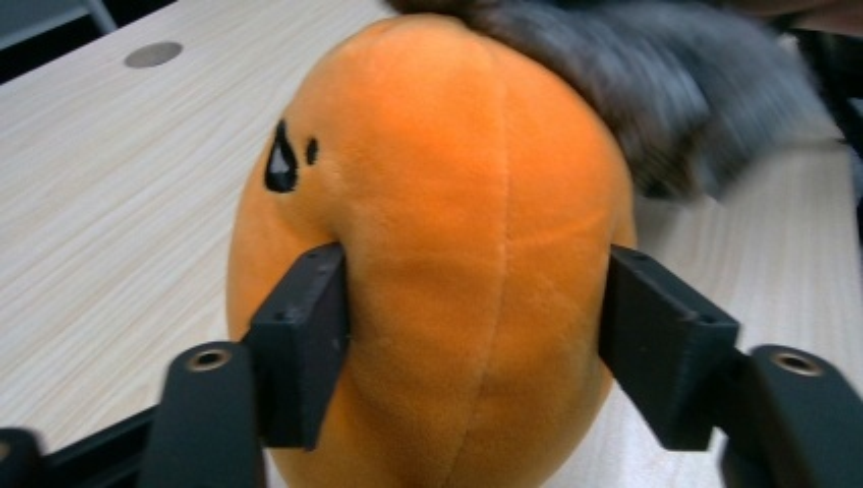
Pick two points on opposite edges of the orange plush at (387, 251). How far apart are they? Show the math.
Physical size: about 8.3 cm
Edges: (231, 251), (607, 251)
Apparent size = 607 - 231 = 376 px
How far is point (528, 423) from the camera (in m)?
0.084
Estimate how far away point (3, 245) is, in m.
0.247
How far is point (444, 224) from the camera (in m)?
0.076
